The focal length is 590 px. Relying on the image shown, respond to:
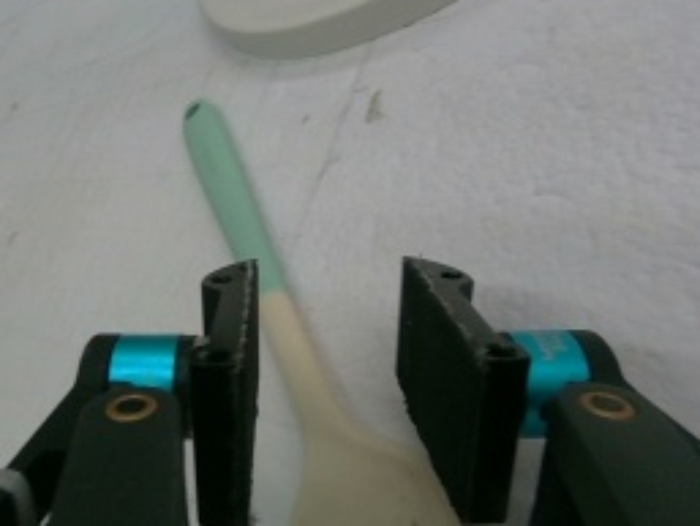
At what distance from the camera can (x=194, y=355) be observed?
7.3 centimetres

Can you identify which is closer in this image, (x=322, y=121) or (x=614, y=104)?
(x=614, y=104)

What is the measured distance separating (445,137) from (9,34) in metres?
0.47

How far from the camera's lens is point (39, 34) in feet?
1.35

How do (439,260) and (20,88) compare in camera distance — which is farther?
(20,88)

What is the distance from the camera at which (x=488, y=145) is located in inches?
5.46

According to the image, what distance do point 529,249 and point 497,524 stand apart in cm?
5.9

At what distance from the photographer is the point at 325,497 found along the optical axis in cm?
11.3

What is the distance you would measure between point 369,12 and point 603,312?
0.363 ft

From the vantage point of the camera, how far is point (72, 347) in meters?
0.20

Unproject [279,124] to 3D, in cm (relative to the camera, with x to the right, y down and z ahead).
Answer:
(-2.3, -4.4, 18.7)

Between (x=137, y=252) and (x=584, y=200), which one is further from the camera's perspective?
(x=137, y=252)

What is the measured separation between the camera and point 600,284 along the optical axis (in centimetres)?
11.0

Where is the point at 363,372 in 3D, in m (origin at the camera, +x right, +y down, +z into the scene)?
(0.003, 0.023, 0.127)

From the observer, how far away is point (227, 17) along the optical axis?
0.22 metres

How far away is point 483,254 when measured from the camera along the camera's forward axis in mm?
126

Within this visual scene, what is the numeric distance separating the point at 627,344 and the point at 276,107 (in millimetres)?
130
